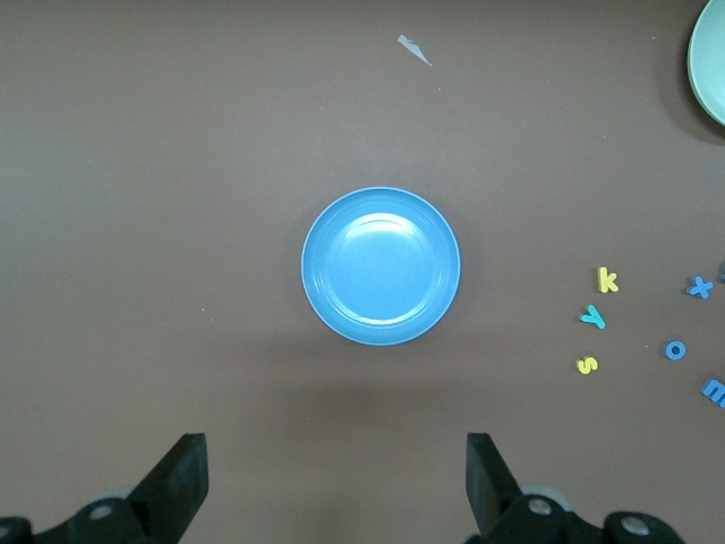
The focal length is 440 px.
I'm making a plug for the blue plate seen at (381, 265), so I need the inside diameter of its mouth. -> 18.5 cm
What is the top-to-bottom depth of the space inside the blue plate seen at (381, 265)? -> 1.9 cm
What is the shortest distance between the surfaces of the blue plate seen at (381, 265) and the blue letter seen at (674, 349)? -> 28.6 cm
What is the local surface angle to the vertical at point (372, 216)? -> 82 degrees
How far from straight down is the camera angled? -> 5 degrees
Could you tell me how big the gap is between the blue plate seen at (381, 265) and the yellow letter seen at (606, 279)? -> 18.4 cm
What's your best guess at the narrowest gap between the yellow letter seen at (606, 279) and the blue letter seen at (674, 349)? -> 9.5 cm
